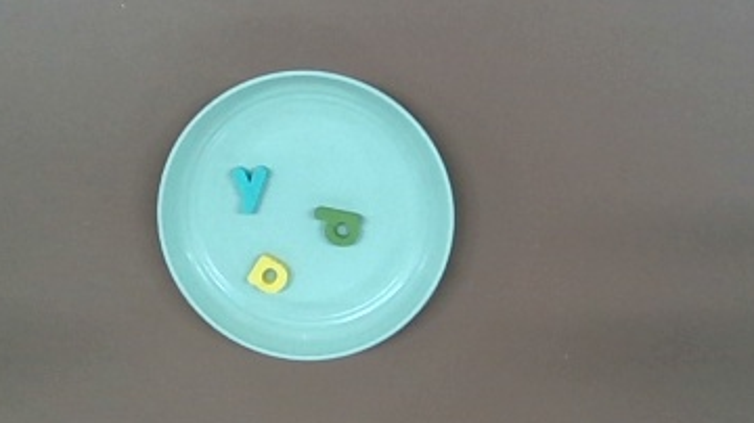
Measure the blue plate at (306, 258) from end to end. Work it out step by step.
Real span ~ 19.8 cm
Edges: (158, 215), (453, 215)
Span in pixels = 453 - 158 = 295 px
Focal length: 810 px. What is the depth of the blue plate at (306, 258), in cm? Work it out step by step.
Depth = focal length * real span / span in pixels = 810 * 19.8 / 295 = 54.4 cm
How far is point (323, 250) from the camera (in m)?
0.57
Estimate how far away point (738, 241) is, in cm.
56.4
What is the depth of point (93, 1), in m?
0.54
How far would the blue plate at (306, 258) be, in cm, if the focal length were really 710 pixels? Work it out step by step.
Depth = focal length * real span / span in pixels = 710 * 19.8 / 295 = 47.7 cm
